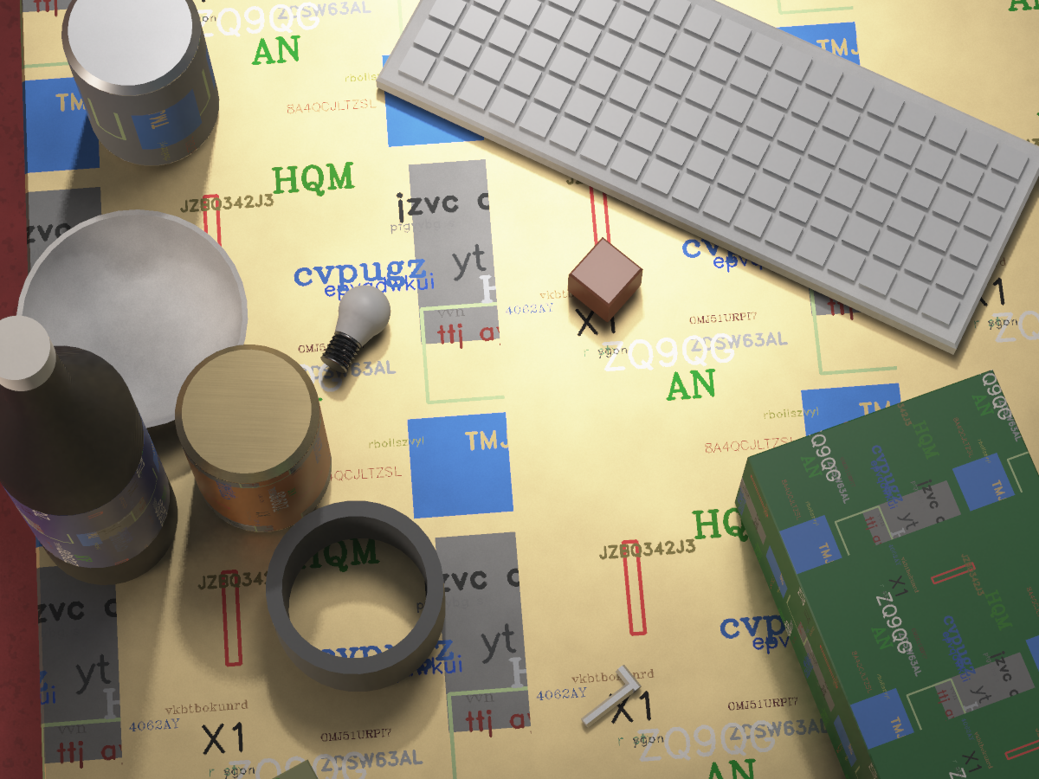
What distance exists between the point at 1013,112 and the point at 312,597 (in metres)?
0.482

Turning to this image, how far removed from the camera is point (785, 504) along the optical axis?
4.822 feet

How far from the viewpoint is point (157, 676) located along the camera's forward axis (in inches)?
60.56

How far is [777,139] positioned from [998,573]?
0.294 m

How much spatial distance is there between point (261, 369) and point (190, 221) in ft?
0.564

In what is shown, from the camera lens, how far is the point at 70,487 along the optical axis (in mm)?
1371

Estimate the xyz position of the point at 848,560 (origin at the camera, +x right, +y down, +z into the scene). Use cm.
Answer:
(16.7, 8.7, 146.1)

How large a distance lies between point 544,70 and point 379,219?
126 mm

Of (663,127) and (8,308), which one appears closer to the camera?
(663,127)

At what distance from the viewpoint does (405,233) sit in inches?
63.46

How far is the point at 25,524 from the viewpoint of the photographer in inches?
92.17

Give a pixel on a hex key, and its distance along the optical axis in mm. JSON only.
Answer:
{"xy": [614, 698], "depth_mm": 1530}

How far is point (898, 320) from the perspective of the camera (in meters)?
1.584

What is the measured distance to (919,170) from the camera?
5.272 feet

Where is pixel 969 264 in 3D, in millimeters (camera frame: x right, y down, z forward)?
(249, -69, 1592)

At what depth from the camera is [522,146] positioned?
5.294 feet

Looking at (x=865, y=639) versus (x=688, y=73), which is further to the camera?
(x=688, y=73)
